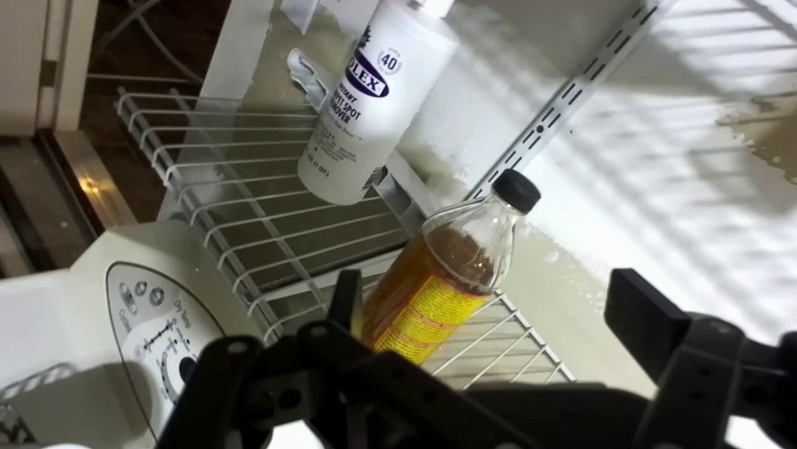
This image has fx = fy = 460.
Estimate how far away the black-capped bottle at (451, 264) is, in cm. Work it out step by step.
True size ≈ 6.4 cm
Opposite edges: (415, 237), (490, 295)
Size in pixels = √((490 − 415)² + (295 − 237)²) = 95 px
Depth = focal length × true size ÷ size in pixels = 460 × 6.4 ÷ 95 = 31.0 cm
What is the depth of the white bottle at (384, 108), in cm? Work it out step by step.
True size ≈ 7.5 cm
Opposite edges: (338, 84), (410, 123)
Size in pixels = √((410 − 338)² + (123 − 84)²) = 82 px
Depth = focal length × true size ÷ size in pixels = 460 × 7.5 ÷ 82 = 42.1 cm
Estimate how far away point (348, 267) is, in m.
0.447
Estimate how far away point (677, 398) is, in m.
0.083
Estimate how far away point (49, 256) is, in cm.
143.3
